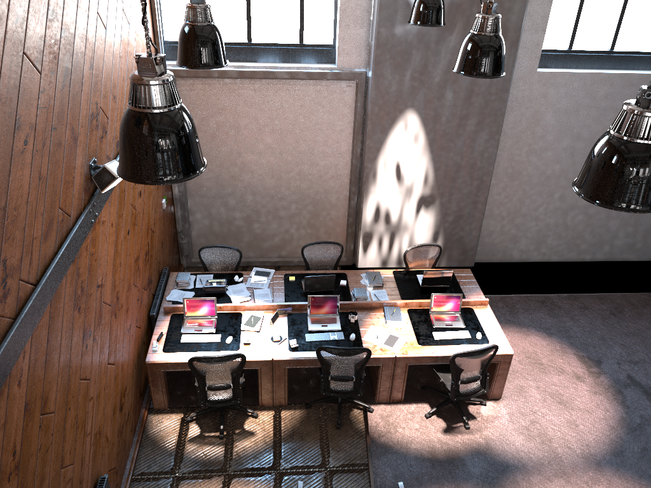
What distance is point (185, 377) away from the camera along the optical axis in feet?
22.7

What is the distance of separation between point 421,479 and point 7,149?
4826mm

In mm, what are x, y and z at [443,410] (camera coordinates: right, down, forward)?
(1382, 1949, 6608)

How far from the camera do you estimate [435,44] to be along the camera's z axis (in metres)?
7.22

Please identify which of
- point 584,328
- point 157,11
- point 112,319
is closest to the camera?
point 112,319

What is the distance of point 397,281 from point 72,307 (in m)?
4.36

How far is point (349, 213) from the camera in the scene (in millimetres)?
8721

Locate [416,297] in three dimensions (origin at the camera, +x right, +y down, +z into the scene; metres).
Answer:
(1.16, 0.69, 7.25)

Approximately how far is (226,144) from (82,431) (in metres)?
4.64

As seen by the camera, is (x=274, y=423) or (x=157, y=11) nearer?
(x=274, y=423)

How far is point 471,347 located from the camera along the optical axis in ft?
21.2

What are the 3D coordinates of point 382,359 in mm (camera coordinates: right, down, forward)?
(638, 1301, 6324)

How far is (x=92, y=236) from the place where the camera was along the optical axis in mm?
4715

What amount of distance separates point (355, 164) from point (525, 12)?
297 centimetres

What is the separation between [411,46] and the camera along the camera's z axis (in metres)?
7.21

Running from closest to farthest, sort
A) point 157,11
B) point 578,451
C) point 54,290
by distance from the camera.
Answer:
point 54,290
point 578,451
point 157,11

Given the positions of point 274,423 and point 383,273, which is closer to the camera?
point 274,423

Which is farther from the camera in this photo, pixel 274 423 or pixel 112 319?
pixel 274 423

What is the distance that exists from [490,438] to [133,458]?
3.85 metres

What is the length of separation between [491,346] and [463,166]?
308 centimetres

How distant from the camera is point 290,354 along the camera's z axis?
20.6 feet

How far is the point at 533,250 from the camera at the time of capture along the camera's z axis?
30.9ft

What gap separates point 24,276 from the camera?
3.45m
